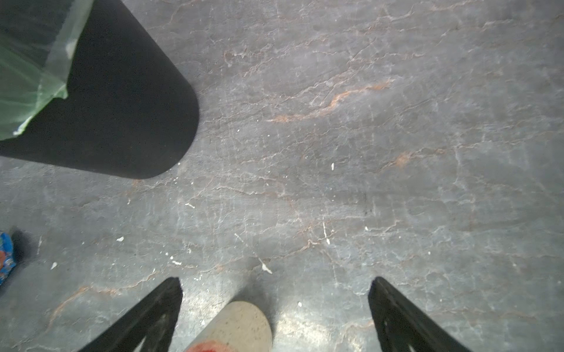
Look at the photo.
1. Estimate how far from the lens the jar at pixel x=235, y=326 is.
18.9 cm.
2. How far from the camera would you say the spot at pixel x=355, y=184 is?
25.1 cm.
3. Answer this for the image: the spot at pixel x=496, y=40 closer to the camera than the spot at pixel x=451, y=301? Reply YES or NO.
NO.
4. From this vantage point, how far off is the spot at pixel x=382, y=230?
23.7 cm.
